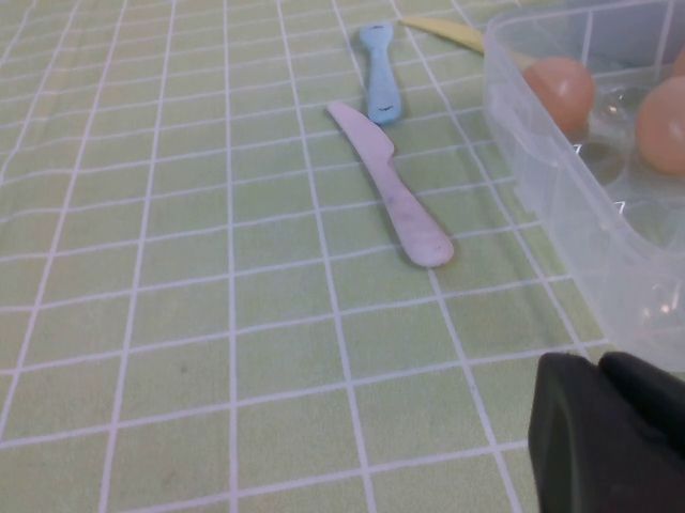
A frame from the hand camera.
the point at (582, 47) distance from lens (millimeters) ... 429
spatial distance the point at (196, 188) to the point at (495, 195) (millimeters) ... 181
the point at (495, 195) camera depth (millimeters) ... 366
